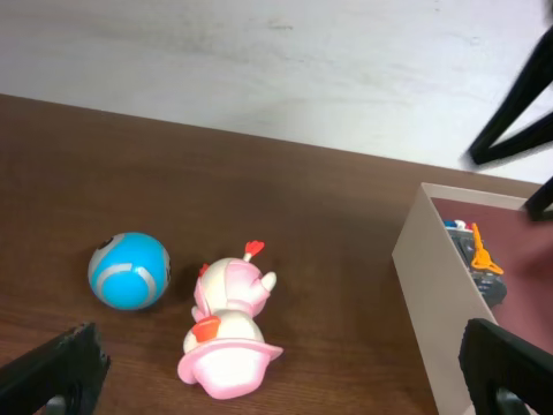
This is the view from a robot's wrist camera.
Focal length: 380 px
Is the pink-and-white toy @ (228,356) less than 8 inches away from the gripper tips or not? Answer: Yes
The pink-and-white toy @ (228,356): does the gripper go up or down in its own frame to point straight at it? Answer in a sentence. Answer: You'd move down.
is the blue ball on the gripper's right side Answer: No
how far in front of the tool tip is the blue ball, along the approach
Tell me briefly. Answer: Roughly 6.0 inches.
